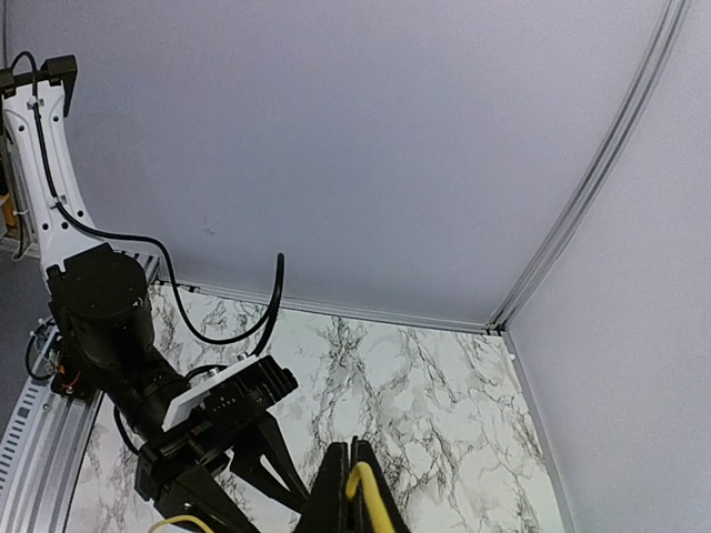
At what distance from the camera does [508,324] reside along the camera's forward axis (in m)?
0.792

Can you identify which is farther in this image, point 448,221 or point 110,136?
point 448,221

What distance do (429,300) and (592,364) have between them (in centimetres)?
35.2

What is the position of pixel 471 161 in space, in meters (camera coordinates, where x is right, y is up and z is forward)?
(0.201, 0.164, 0.578)

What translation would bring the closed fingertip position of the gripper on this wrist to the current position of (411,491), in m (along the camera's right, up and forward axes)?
(0.089, -0.263, 0.367)

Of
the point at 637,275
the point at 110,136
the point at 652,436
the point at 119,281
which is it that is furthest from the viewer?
the point at 110,136

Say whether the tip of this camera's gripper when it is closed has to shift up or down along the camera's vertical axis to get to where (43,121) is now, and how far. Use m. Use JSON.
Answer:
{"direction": "up", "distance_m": 0.175}

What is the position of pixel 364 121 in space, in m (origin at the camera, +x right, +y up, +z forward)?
(0.027, 0.207, 0.532)

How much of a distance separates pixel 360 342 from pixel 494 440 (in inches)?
11.28

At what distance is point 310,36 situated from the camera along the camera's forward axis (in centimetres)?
44.9

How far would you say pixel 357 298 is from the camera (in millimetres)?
759

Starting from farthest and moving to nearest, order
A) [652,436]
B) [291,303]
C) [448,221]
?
[291,303], [448,221], [652,436]

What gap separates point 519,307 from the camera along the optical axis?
2.502 ft

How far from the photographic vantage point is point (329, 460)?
8.2 cm

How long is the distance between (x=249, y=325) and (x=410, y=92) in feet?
1.450

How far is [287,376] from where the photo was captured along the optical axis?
198 mm

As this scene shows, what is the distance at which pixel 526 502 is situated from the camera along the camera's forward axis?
1.546 ft

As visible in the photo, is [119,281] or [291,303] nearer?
[119,281]

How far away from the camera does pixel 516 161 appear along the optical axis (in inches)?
22.79

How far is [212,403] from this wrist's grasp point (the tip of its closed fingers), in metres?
0.123

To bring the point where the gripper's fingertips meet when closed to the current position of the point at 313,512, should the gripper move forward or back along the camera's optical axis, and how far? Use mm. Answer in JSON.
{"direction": "back", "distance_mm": 31}

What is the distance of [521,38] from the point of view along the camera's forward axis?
0.447m

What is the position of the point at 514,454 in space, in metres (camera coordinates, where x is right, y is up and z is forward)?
(0.278, -0.316, 0.537)

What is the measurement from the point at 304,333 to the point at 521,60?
21.86 inches

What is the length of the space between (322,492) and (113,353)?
0.204 m

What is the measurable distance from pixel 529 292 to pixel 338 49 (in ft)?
1.944

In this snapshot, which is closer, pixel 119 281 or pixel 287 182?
pixel 119 281
